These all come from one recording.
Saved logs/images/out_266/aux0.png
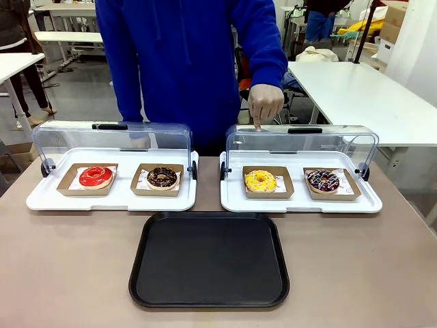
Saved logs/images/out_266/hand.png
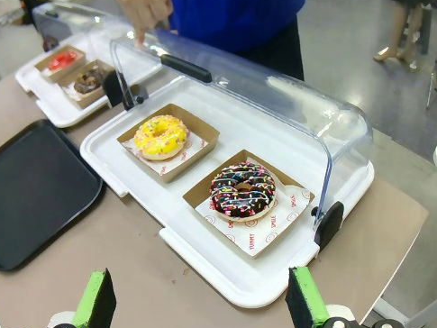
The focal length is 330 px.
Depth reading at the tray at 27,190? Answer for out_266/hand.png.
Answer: Approximately 56 cm
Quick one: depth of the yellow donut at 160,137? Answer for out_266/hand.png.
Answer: Approximately 55 cm
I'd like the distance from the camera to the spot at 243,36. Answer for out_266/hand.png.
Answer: Approximately 75 cm
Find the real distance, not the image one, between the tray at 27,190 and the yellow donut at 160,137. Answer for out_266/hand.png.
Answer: Approximately 29 cm
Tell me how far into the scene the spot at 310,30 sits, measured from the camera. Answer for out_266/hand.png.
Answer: Approximately 280 cm
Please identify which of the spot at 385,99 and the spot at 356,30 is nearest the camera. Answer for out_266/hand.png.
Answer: The spot at 385,99
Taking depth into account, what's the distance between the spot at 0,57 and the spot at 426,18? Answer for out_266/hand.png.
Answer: Approximately 411 cm
